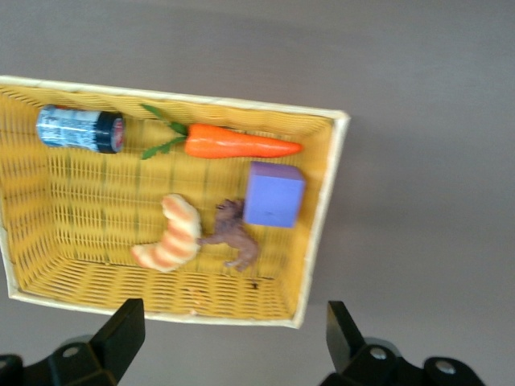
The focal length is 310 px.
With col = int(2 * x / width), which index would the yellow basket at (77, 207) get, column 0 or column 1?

column 0

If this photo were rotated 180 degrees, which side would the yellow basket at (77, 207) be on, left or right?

right

